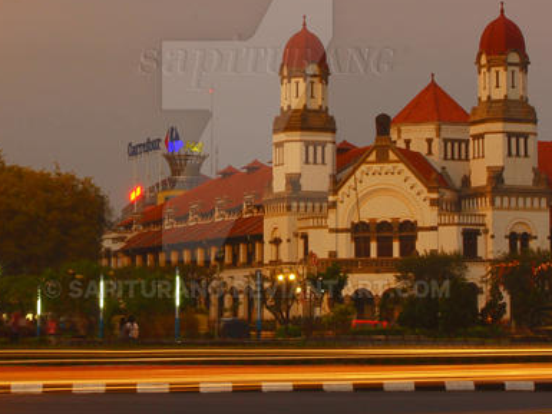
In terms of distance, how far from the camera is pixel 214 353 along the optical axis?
31509 mm

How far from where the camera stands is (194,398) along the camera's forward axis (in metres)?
20.2

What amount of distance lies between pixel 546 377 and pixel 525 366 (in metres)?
4.12

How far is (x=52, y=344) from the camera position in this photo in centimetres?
4602

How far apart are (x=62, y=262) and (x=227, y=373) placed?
4977 centimetres

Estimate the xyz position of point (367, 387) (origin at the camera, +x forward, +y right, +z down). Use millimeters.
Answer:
(22869, 1258, 2477)

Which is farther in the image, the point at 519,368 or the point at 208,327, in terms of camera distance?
the point at 208,327

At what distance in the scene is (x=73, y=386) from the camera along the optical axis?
22.4m

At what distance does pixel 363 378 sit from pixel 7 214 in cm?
5211

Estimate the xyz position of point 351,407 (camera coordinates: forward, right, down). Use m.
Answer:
(18.23, 0.83, 2.19)

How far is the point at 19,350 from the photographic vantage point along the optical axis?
3439 centimetres

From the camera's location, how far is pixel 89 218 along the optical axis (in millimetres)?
75859

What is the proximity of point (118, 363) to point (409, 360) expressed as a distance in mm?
5274

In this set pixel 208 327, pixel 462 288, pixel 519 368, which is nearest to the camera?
pixel 519 368

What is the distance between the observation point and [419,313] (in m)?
55.0

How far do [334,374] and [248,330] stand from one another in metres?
41.4

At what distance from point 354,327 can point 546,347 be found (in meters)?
40.4

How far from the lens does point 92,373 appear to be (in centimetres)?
2667

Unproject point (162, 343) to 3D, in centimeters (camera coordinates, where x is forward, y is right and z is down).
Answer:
(4554, -311, 373)

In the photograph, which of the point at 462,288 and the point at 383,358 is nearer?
the point at 383,358

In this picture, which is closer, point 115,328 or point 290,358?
point 290,358

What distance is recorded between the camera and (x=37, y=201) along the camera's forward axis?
244ft

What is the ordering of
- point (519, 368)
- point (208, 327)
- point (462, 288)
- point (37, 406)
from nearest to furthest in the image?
point (37, 406) → point (519, 368) → point (462, 288) → point (208, 327)
